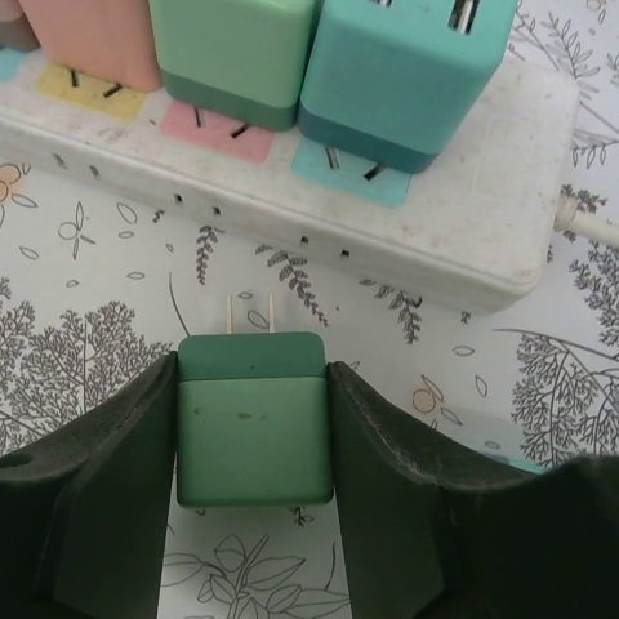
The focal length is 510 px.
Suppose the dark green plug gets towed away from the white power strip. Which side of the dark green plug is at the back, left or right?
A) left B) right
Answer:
B
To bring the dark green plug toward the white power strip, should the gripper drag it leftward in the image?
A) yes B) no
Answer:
B
